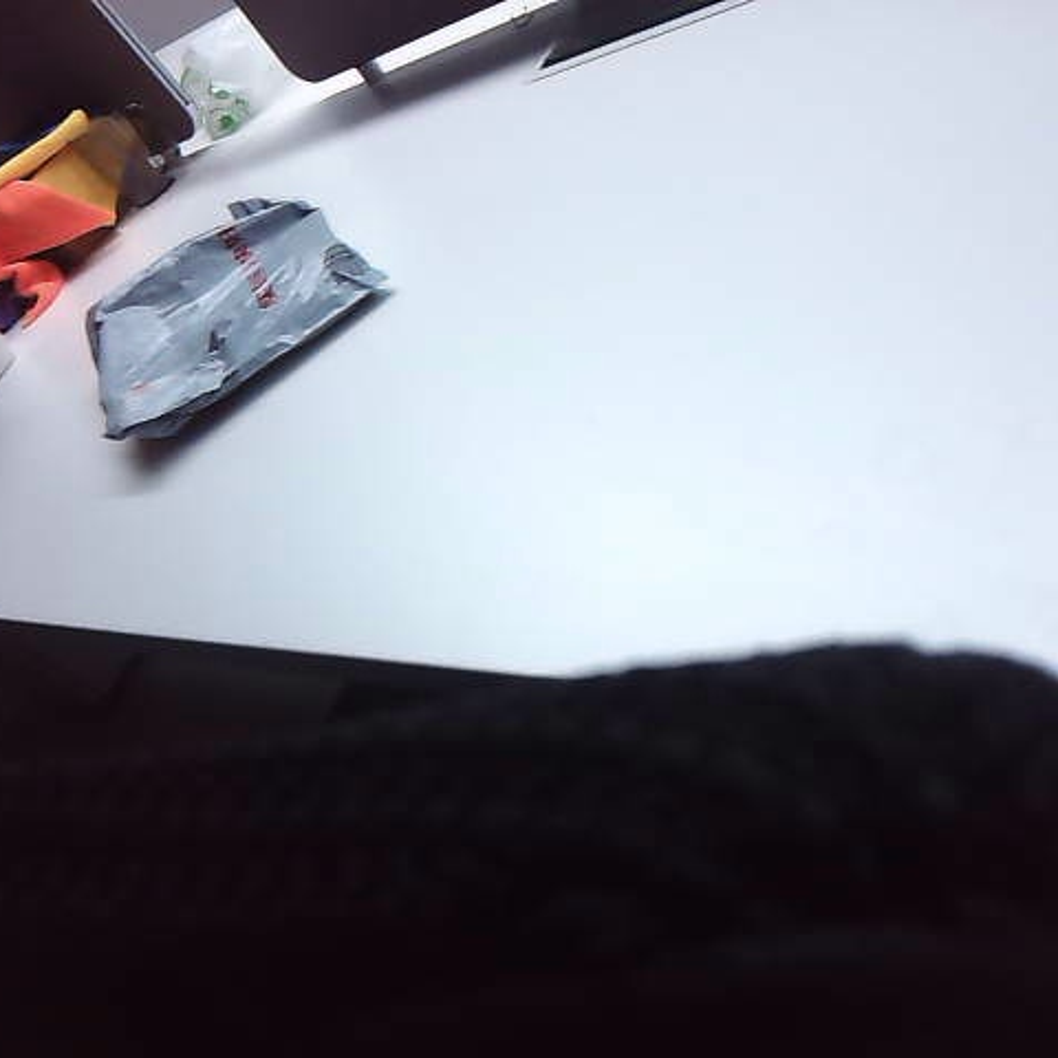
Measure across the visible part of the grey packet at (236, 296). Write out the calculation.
Physical span ≈ 21.9 cm
Endpoints: (97, 389), (334, 232)
Span in the image = √((334 − 97)² + (389 − 232)²) = 284 px
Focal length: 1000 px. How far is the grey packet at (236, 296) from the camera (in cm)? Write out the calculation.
Depth = focal length × physical span / span in the image = 1000 × 21.9 / 284 = 77.1 cm
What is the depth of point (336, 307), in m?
0.75
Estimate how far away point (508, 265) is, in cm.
67.5
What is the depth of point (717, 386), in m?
0.47
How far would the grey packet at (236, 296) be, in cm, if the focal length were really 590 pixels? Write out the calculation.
Depth = focal length × physical span / span in the image = 590 × 21.9 / 284 = 45.5 cm
